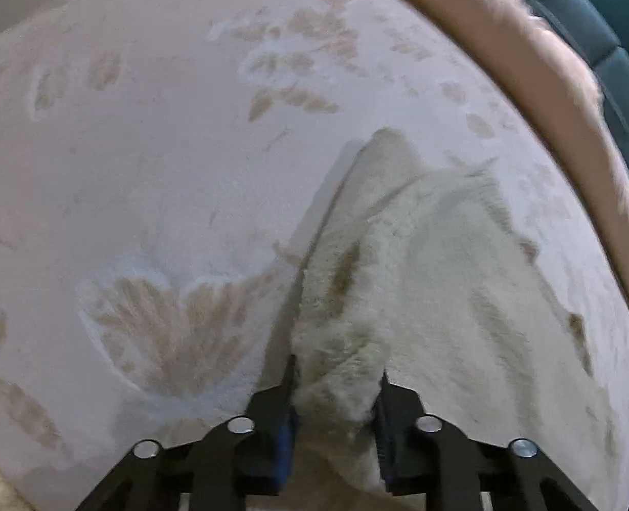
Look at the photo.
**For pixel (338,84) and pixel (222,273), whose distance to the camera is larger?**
Pixel (338,84).

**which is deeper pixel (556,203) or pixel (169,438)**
Pixel (556,203).

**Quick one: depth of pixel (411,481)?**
Approx. 58 millimeters.

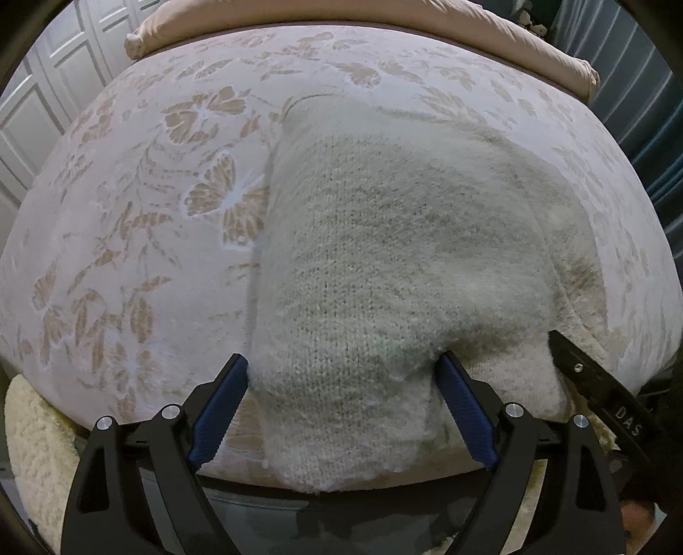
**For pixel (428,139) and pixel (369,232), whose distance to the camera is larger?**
Pixel (428,139).

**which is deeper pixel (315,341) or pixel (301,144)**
Pixel (301,144).

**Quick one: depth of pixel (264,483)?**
Approx. 132 millimeters.

